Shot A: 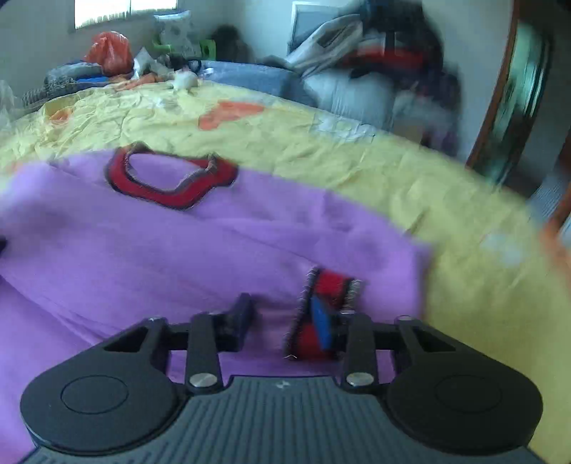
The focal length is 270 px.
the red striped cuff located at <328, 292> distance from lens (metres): 0.16
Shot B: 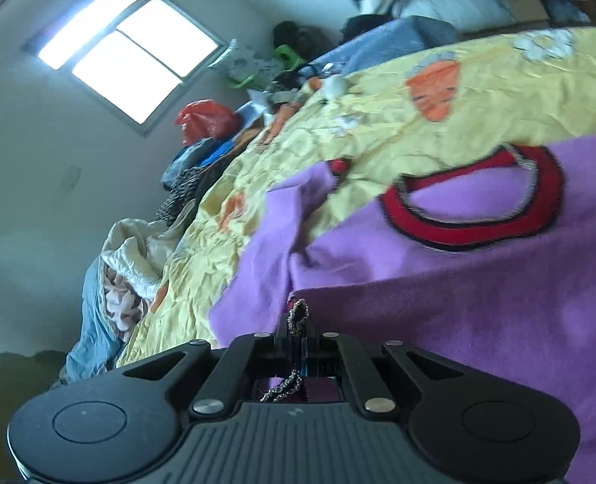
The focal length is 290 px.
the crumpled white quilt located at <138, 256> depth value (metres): 0.73
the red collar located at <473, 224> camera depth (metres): 0.20
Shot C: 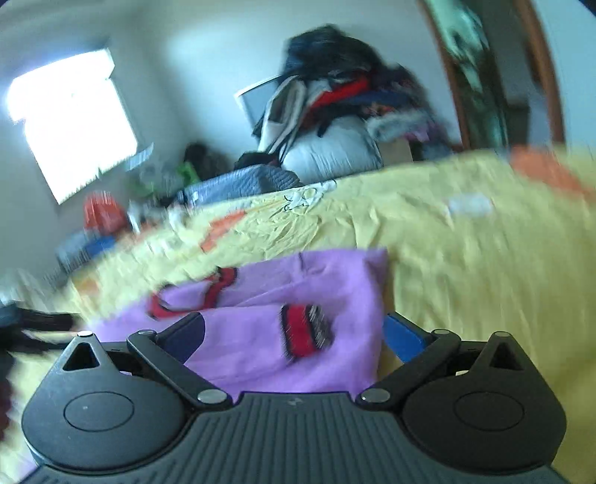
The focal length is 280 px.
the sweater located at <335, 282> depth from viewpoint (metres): 0.26
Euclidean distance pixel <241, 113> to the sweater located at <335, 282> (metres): 2.61
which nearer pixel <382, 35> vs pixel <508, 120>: pixel <382, 35>
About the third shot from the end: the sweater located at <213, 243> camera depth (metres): 0.19
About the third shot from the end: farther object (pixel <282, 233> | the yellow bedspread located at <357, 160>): yellow bedspread located at <357, 160>
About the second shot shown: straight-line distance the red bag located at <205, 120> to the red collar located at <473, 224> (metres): 1.45
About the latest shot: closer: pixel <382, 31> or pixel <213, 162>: pixel <382, 31>
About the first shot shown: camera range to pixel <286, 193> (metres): 0.24
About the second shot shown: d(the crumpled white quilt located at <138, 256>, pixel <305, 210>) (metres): 0.58
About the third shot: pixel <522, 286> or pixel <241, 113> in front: pixel <522, 286>
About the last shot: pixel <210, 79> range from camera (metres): 2.29
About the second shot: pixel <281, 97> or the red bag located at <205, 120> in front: pixel <281, 97>
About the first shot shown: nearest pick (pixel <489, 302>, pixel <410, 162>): pixel <489, 302>
